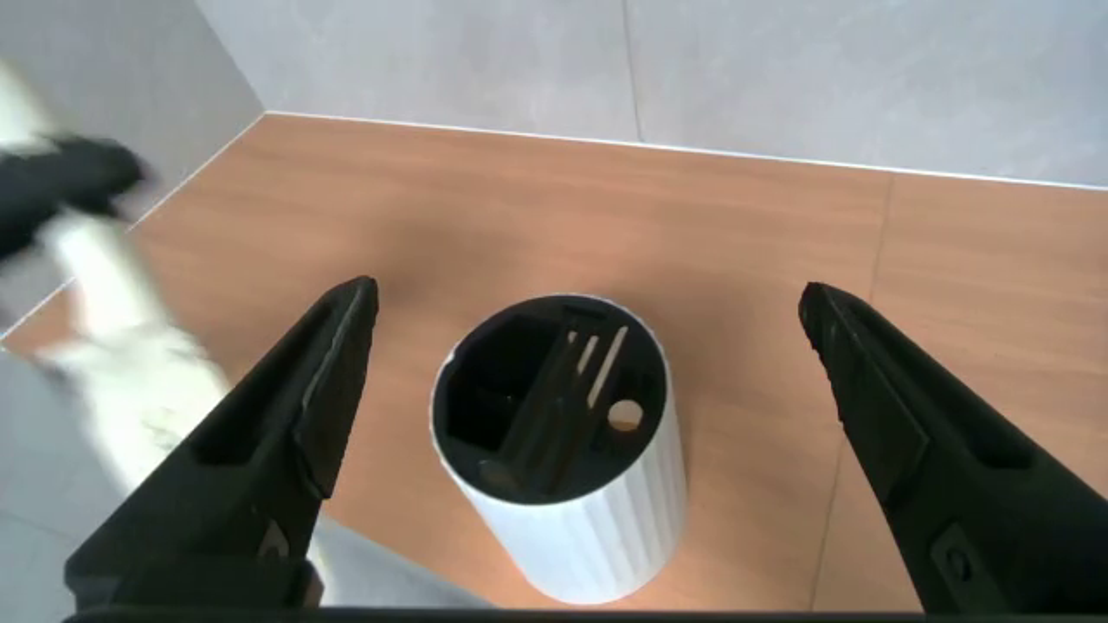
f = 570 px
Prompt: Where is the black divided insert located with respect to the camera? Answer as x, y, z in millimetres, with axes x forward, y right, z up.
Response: (334, -1, -57)

